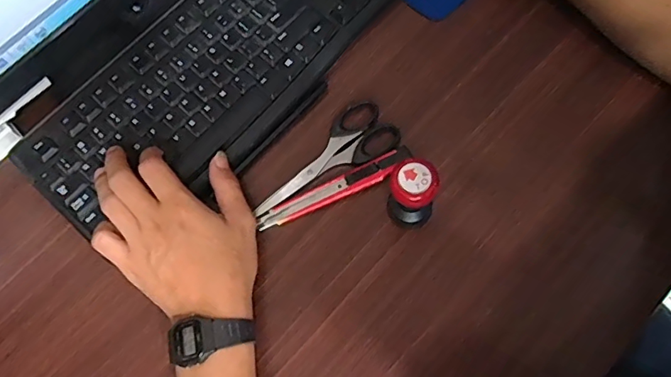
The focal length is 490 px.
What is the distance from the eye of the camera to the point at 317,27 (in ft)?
1.533

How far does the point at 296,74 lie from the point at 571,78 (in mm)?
252

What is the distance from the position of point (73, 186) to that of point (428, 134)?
0.313 m

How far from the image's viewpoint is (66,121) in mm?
441

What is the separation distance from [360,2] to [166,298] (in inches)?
12.61

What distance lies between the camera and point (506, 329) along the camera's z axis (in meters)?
0.404

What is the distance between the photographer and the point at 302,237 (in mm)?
419

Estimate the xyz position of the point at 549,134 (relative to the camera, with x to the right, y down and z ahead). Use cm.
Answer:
(19.4, -4.9, 44.8)

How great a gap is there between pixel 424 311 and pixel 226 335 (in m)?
0.160

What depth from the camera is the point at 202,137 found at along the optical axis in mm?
438

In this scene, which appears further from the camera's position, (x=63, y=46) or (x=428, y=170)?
(x=63, y=46)

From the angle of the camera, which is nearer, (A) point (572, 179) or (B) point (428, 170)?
(B) point (428, 170)

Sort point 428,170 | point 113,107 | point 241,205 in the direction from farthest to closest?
point 113,107, point 241,205, point 428,170

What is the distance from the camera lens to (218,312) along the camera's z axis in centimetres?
36.4

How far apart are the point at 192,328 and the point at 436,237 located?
0.686ft

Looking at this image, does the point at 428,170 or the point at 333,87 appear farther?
the point at 333,87

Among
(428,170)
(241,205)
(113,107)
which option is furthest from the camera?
(113,107)

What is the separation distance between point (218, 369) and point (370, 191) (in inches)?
7.26

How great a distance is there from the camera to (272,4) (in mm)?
471

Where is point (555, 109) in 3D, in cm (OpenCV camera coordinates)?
(20.1, -7.2, 45.0)

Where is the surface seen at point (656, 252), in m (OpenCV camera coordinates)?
(0.276, 0.055, 0.424)

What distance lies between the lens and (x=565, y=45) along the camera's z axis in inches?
17.78

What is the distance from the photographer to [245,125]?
17.44 inches
